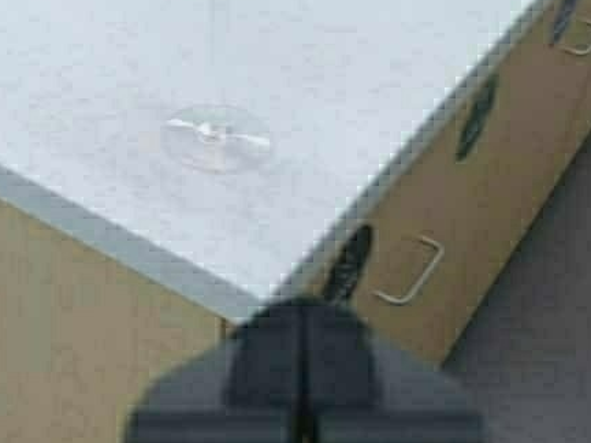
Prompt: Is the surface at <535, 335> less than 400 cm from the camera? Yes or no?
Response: Yes.

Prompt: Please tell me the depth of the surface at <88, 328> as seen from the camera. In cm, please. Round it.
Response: The surface at <88, 328> is at a depth of 67 cm.

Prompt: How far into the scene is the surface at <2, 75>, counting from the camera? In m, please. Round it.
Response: The estimated depth of the surface at <2, 75> from the camera is 0.63 m.

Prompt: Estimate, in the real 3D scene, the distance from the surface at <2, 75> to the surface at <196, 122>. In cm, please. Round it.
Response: Between the surface at <2, 75> and the surface at <196, 122>, the distance is 14 cm.

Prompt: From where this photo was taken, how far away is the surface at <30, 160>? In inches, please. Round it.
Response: In this image, the depth of the surface at <30, 160> is roughly 22 in.

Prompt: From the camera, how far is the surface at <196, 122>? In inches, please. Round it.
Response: The distance from the camera to the surface at <196, 122> is 24 in.

